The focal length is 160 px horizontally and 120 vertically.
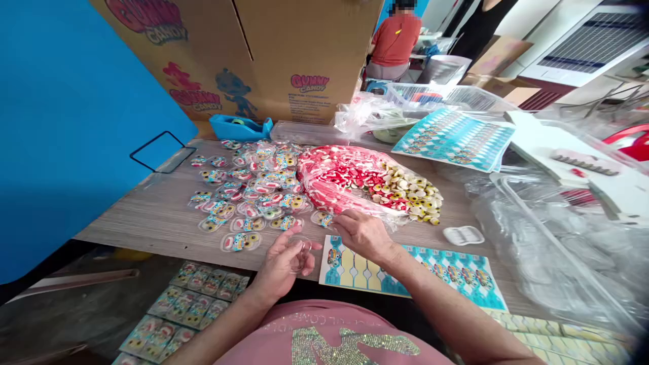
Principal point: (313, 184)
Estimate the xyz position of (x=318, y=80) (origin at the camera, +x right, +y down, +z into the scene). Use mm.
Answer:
(14, -366, 426)

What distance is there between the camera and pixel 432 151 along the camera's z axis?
42.8 cm

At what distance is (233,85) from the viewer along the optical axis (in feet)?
1.57

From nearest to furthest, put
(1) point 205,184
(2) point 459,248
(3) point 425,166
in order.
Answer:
(2) point 459,248
(1) point 205,184
(3) point 425,166

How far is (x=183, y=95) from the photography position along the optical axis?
54.8 centimetres

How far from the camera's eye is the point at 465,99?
779 mm

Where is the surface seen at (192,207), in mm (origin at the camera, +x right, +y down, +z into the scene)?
(-303, 77, 400)

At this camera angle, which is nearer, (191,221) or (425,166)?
(191,221)

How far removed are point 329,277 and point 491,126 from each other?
73.7cm

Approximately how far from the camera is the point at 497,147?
0.43 meters

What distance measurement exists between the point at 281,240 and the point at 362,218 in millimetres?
161

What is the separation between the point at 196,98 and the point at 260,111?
21.9 centimetres

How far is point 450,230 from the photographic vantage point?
0.37 metres

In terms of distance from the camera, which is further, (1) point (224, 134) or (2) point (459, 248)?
(1) point (224, 134)

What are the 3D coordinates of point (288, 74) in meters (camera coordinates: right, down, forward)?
(-0.065, -0.383, 0.424)

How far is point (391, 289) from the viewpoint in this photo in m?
0.30

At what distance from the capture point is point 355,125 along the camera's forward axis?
507 mm

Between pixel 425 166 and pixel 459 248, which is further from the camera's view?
pixel 425 166

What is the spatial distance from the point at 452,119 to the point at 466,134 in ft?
0.33

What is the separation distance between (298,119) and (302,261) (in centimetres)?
57.8

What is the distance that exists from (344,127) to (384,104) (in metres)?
0.27

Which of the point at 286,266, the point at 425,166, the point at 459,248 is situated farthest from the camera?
the point at 425,166

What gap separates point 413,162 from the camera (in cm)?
57.3
